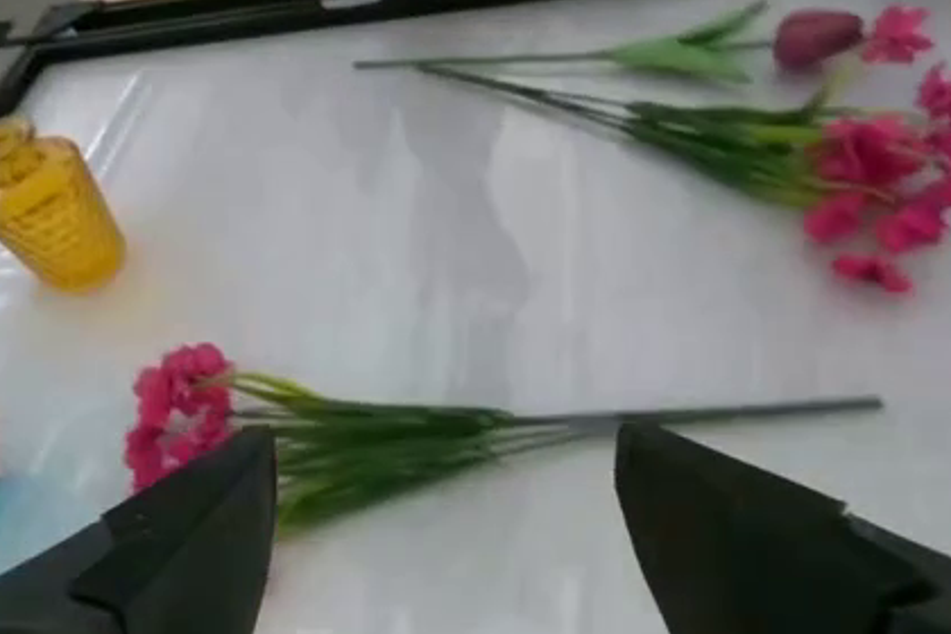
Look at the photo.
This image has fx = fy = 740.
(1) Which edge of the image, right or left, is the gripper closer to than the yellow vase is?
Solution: Right.
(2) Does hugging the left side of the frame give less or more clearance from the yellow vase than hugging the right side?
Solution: Less.
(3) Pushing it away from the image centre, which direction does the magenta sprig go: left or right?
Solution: Left.
